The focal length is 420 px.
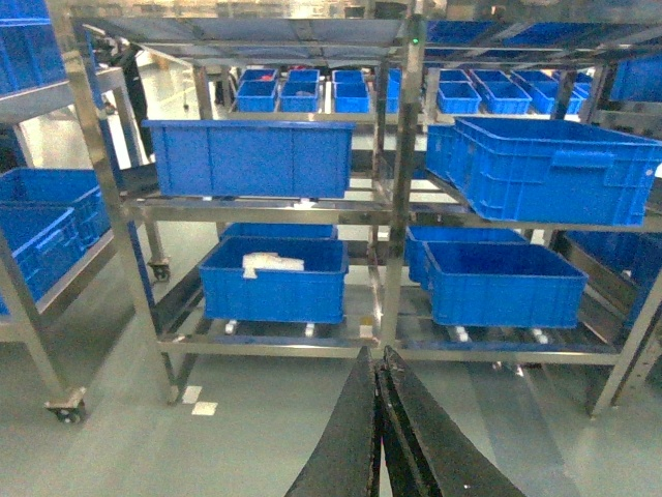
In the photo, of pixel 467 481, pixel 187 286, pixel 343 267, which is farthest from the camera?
pixel 187 286

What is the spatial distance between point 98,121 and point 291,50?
528 millimetres

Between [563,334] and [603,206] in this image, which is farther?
[563,334]

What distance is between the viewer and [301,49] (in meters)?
1.115

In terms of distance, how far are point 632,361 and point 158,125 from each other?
142.1 centimetres

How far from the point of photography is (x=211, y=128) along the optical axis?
925 mm

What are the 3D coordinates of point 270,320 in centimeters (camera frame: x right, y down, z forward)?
(-20.8, 17.9, 123.8)

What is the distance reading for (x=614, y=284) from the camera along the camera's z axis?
50.56 inches

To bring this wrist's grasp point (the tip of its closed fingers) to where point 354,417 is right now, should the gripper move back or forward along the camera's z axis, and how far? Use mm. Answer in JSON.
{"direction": "back", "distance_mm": 25}

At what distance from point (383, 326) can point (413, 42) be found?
66.6cm

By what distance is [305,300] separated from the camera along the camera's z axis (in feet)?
3.955

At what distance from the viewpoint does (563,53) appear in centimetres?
110.4

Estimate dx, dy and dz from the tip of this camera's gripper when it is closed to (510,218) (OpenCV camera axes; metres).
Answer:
(0.327, -0.104, 0.727)

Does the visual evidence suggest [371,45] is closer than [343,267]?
Yes

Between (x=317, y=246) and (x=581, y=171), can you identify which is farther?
(x=317, y=246)

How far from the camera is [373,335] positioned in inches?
56.14

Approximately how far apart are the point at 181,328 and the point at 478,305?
0.930m

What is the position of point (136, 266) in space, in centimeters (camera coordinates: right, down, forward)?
(-50.4, 1.6, 102.6)

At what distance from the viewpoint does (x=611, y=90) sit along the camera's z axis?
1.454 m

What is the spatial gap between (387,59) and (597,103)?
77.1 centimetres

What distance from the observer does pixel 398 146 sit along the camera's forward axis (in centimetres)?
85.7

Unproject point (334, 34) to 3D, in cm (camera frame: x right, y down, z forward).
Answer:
(-1.4, -50.6, 93.1)

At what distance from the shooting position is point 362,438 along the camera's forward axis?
0.231 ft

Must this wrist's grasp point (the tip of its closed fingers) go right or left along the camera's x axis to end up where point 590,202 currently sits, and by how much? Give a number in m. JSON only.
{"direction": "right", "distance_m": 0.473}

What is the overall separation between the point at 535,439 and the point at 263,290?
893 mm

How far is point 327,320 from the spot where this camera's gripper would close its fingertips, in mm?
1141

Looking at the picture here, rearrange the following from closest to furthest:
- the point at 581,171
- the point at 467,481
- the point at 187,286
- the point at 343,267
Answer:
the point at 467,481 → the point at 581,171 → the point at 343,267 → the point at 187,286
